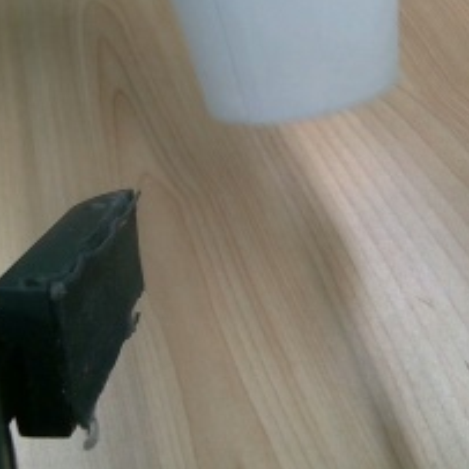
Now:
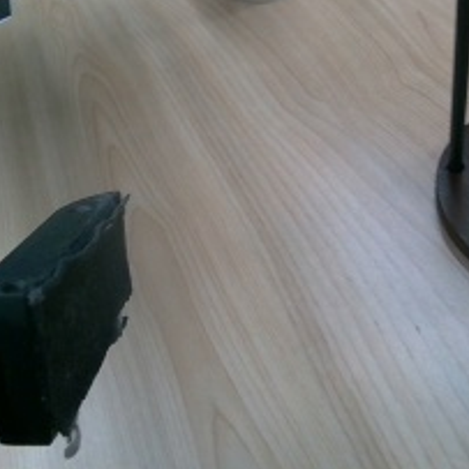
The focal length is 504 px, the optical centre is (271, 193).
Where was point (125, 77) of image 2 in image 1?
[143, 8]
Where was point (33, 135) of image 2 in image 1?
[20, 66]
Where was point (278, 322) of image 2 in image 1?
[331, 350]
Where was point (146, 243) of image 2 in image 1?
[155, 221]
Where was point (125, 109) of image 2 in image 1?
[140, 47]
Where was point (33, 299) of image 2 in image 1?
on the gripper
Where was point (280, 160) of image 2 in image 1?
[338, 132]
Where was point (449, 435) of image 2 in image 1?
out of view
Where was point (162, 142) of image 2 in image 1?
[185, 92]
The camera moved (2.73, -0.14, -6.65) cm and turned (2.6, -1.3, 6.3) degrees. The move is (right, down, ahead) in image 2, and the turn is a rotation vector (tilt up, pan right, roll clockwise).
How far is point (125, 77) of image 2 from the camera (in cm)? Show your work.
Same point in image 1: (143, 8)
Lens distortion: small
Without the rotation = (143, 8) rotated by (-2.6, 1.3, -6.3) degrees = (139, 49)
Disparity in y = 49 - 77 = -28 px
Pixels from centre = 49 - 193 = -144 px
Depth = (focal length · move down - pixels from centre · move ahead) / disparity = (504 · (-0.14) - (-144) · (-6.65)) / (-28) = (-70.56 - 957.6) / (-28) = -1028.16 / (-28) = 36.7 cm
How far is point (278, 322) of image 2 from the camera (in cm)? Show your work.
Same point in image 1: (331, 350)
Lens distortion: small
Without the rotation = (331, 350) rotated by (-2.6, 1.3, -6.3) degrees = (362, 368)
Disparity in x = 362 - 278 = 84 px
Pixels from centre = 362 - 271 = 91 px
Depth = (focal length · move right - pixels from centre · move ahead) / disparity = (504 · 2.73 - 91 · (-6.65)) / 84 = (1375.92 - (-605.15)) / 84 = 1981.07 / 84 = 23.6 cm
